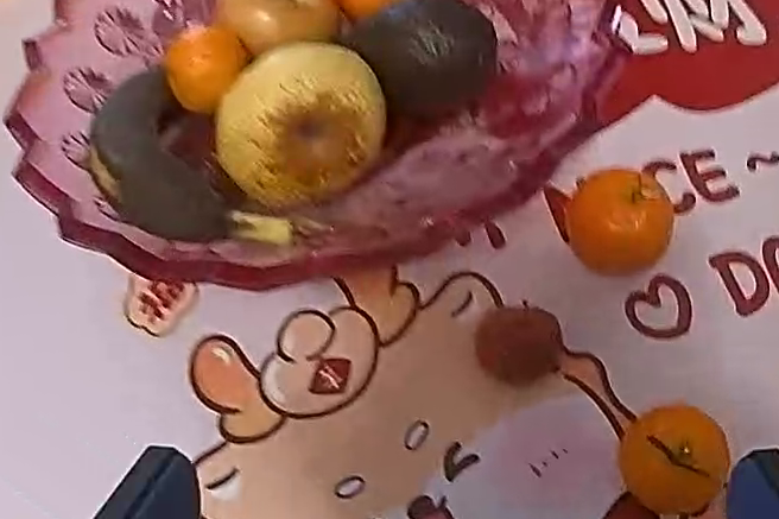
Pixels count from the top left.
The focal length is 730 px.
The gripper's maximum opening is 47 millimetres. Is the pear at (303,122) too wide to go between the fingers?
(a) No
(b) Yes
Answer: (b)
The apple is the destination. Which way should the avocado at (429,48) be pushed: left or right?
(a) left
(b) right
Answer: (a)
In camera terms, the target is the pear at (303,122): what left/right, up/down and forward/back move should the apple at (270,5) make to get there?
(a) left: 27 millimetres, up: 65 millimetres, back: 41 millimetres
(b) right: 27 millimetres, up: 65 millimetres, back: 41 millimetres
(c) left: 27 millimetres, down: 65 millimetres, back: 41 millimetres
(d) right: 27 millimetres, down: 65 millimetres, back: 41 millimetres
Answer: (d)
